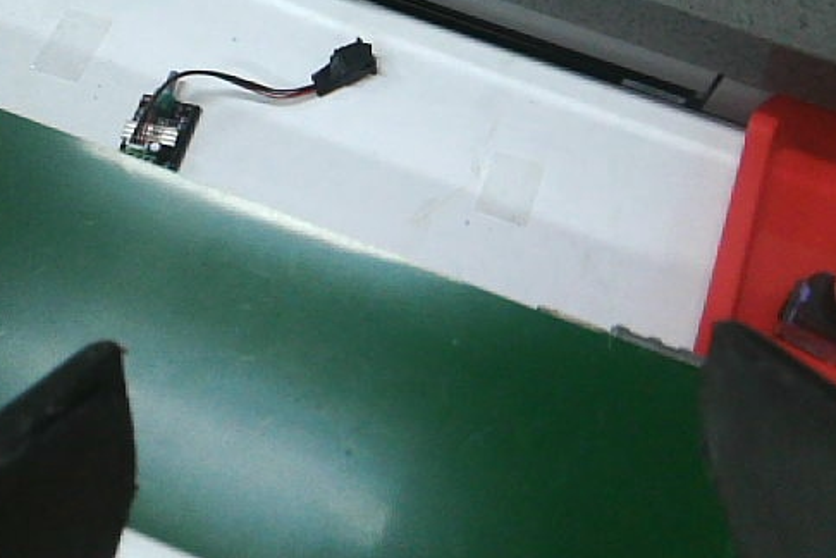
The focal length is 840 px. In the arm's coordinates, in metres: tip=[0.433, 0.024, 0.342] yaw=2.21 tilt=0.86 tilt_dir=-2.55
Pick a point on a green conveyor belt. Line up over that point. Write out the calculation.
Green conveyor belt: at (363, 426)
Going straight down, the gripper lands at: (402, 550)
Error right in the image ≈ -0.015 m
Error up in the image ≈ 0.046 m
Image right, in the arm's axes = (cos(yaw), sin(yaw)) = (cos(2.21), sin(2.21)) = (-0.597, 0.803)
Image up, in the arm's axes = (-sin(yaw), cos(yaw)) = (-0.803, -0.597)
Move = error right * image right + error up * image up = -0.015 * (-0.597, 0.803) + 0.046 * (-0.803, -0.597) = (-0.028, -0.040) m
New position = tip + move = (0.433, 0.024) + (-0.028, -0.040) = (0.405, -0.016) m
Distance to move = sqrt((-0.028)^2 + (-0.040)^2) = 0.049 m
Already lined up (within 0.02 m)? 0.049 >= 0.02, so no
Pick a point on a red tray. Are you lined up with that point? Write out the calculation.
Red tray: at (829, 185)
Going straight down, the gripper lands at: (402, 550)
Error right in the image ≈ 0.246 m
Error up in the image ≈ 0.191 m
Image right, in the arm's axes = (cos(yaw), sin(yaw)) = (cos(2.21), sin(2.21)) = (-0.597, 0.803)
Image up, in the arm's axes = (-sin(yaw), cos(yaw)) = (-0.803, -0.597)
Move = error right * image right + error up * image up = 0.246 * (-0.597, 0.803) + 0.191 * (-0.803, -0.597) = (-0.300, 0.084) m
New position = tip + move = (0.433, 0.024) + (-0.300, 0.084) = (0.133, 0.108) m
Distance to move = sqrt((-0.300)^2 + 0.084^2) = 0.312 m
Lined up (within 0.02 m)? 0.312 >= 0.02, so no
